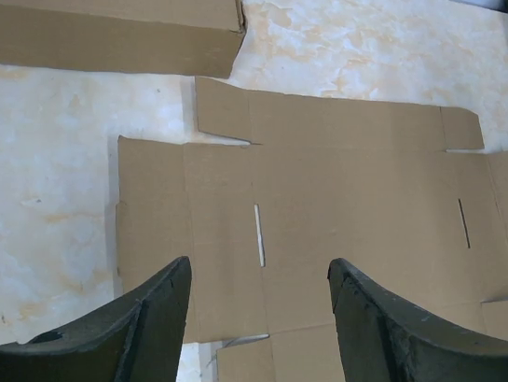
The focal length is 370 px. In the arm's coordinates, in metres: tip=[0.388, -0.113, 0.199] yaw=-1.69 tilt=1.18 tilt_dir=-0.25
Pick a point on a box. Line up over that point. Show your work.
Box: pixel (189, 35)
Where the gripper would land: (205, 300)
Error right in the picture: about -0.032 m
Error up in the picture: about 0.216 m
Picture right, in the arm's axes = (cos(yaw), sin(yaw)) = (cos(-1.69), sin(-1.69)) = (-0.119, -0.993)
Picture up, in the arm's axes = (-sin(yaw), cos(yaw)) = (0.993, -0.119)
Move = error right * picture right + error up * picture up = -0.032 * (-0.119, -0.993) + 0.216 * (0.993, -0.119) = (0.218, 0.006) m
Goal = tip + move = (0.388, -0.113) + (0.218, 0.006) = (0.606, -0.107) m
Distance to move = sqrt(0.218^2 + 0.006^2) = 0.218 m
Already lined up (within 0.02 m)? 0.218 >= 0.02, so no
